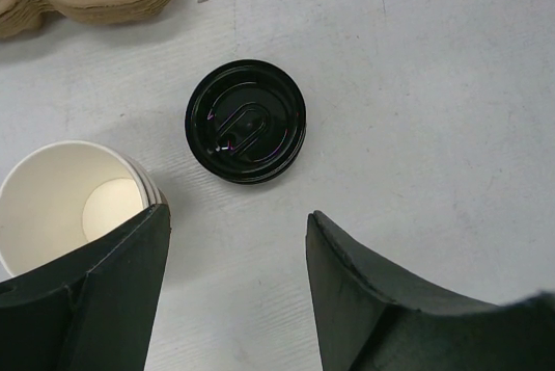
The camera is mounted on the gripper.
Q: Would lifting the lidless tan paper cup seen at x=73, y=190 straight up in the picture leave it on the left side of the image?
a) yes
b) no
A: a
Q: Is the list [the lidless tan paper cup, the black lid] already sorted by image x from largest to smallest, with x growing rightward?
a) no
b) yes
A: a
